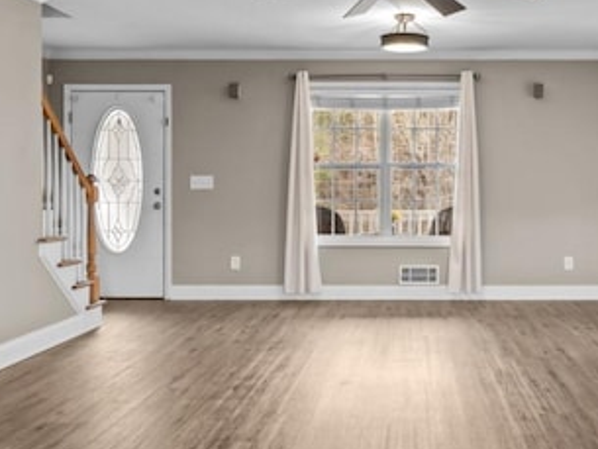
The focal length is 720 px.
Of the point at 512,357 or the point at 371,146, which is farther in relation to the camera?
the point at 371,146

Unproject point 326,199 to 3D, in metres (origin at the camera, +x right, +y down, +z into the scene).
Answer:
(0.30, -0.27, 7.51)

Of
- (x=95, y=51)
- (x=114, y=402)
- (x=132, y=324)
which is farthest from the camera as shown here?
(x=95, y=51)

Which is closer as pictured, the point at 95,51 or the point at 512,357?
the point at 512,357

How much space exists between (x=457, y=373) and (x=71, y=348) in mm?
2797

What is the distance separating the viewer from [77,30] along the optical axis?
668 cm

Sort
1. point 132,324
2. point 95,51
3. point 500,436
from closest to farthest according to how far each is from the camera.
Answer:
point 500,436 → point 132,324 → point 95,51

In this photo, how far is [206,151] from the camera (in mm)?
7507

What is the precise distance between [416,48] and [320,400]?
266 cm

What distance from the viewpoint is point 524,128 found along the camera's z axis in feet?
23.1

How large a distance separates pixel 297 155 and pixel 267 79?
0.86 m

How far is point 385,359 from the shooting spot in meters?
4.84

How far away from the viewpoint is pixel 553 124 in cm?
699

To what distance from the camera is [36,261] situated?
536cm

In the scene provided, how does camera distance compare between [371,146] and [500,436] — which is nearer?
[500,436]

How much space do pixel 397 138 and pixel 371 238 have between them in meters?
1.07

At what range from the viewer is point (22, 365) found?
4.99 metres

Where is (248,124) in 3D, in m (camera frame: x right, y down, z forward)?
(-0.50, -1.02, 7.44)

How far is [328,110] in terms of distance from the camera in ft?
24.4

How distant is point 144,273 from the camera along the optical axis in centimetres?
765

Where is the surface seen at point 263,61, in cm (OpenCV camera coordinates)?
(-34, -167, 741)

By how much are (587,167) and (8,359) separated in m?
5.34

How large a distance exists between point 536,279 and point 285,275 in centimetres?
254
